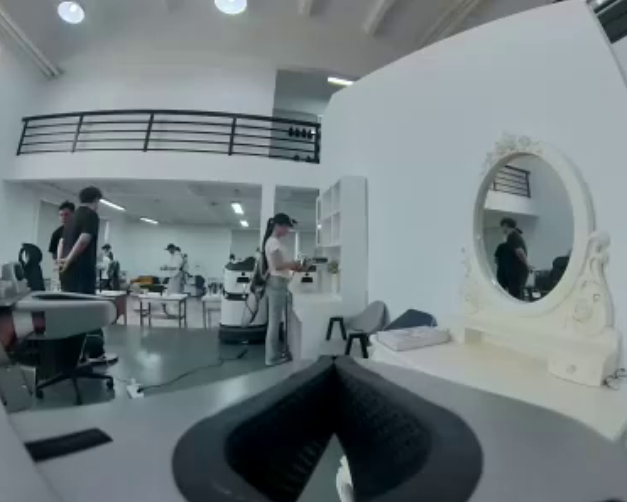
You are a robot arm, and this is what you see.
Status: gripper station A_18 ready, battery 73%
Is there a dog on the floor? No
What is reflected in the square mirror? The mirror is oval; it reflects a person in dark clothes and a railing
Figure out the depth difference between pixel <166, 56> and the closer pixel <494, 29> roughly 124.1 in
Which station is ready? A_18
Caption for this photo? Robot workspace with an ornate white mirror
